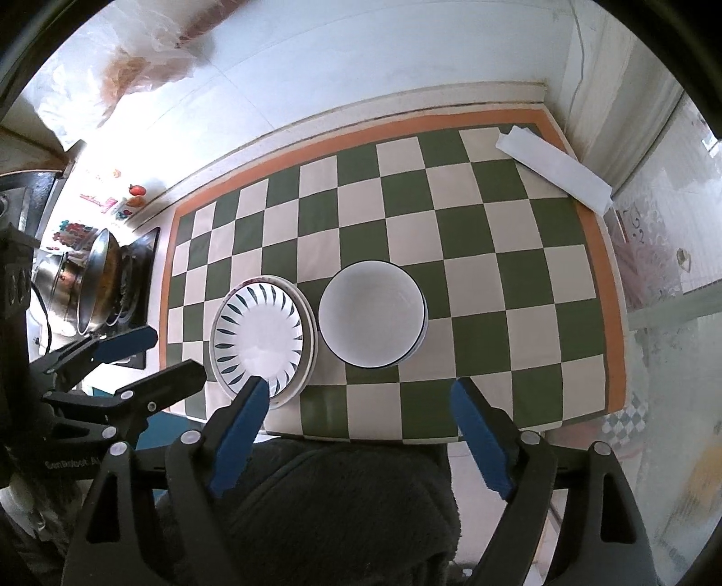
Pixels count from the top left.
Query: What depth would a depth sensor at the camera report for the point at (580, 207)? A rough figure will do.
Result: 31 cm.
Query: Give an estimate of the distance between the point at (536, 441) and the point at (364, 141). A rough figure will do.
Result: 52 cm.
Query: Checking: how far is the point at (295, 431) from my camera right now? A rough figure will do.
Result: 40 cm.
Query: How far away from the viewer does the point at (536, 441) sit? A rough figure will do.
Result: 7 cm.
Query: Does the point at (364, 141) lie farther from the camera than the point at (536, 254)? Reply YES or NO.
Result: YES.
